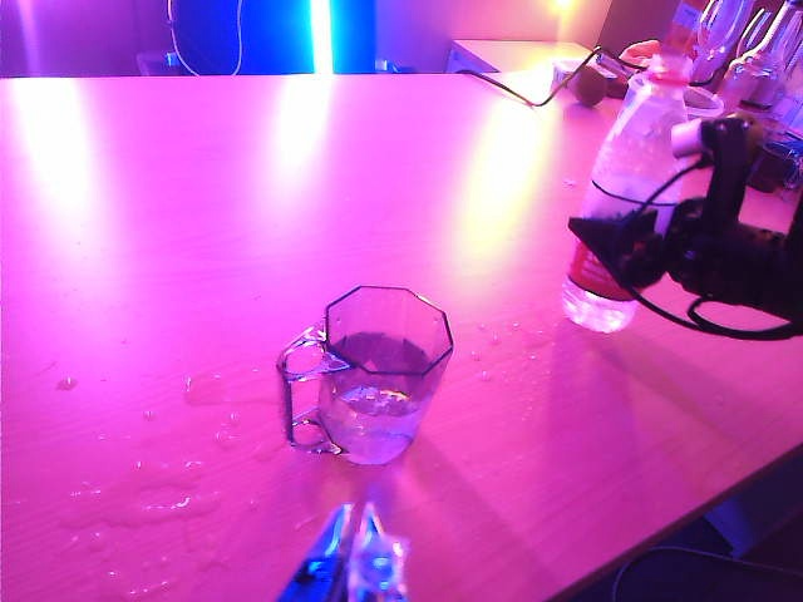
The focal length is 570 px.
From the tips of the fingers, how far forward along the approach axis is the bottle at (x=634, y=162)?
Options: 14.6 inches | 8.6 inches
14.6 inches
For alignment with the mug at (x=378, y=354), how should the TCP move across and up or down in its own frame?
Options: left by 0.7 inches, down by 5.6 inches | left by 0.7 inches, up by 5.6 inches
left by 0.7 inches, down by 5.6 inches
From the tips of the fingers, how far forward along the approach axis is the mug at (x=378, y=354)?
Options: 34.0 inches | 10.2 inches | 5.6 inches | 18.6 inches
10.2 inches
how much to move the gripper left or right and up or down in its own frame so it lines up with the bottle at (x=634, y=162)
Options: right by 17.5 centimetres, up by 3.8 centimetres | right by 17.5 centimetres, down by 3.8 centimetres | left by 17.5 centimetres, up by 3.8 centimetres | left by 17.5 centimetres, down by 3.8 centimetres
right by 17.5 centimetres, down by 3.8 centimetres
